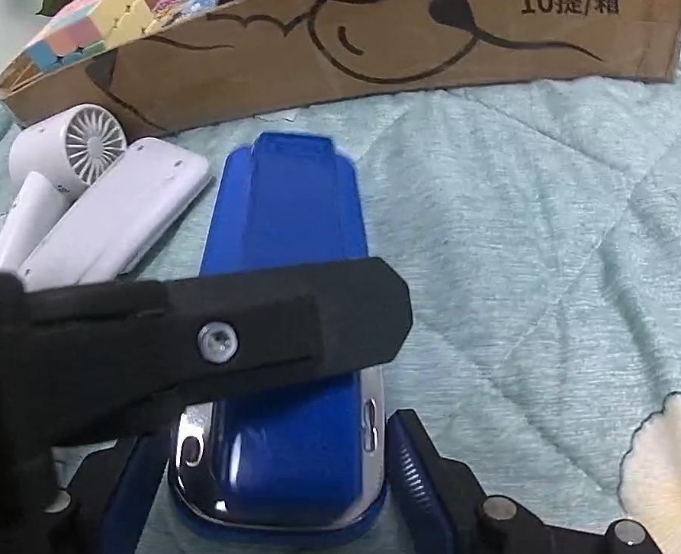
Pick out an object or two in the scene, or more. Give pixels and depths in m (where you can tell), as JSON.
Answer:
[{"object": "white hair dryer", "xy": [67, 172], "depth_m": 0.216}, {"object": "blue stapler", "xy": [281, 218]}]

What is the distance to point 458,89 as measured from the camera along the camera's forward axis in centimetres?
19.9

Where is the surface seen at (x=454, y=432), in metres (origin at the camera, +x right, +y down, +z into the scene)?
(0.031, 0.041, 0.120)

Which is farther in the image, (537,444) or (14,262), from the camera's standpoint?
(14,262)

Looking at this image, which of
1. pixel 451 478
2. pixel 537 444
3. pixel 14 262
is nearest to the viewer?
pixel 451 478

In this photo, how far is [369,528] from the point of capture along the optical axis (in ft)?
0.344

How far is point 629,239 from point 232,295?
0.433 feet

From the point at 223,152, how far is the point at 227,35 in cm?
5.9

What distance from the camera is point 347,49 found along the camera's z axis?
0.627 ft

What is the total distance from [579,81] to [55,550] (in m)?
0.234

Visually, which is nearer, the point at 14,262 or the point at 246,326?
the point at 246,326

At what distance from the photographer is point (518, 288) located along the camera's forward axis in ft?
0.453

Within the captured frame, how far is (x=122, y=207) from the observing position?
0.619ft

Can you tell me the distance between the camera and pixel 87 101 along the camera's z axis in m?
0.232

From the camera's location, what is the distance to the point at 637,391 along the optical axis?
0.107m

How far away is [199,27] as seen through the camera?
7.39 inches

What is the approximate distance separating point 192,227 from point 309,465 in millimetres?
134

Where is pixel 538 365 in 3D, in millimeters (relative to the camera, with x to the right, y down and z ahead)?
(56, 24, 122)
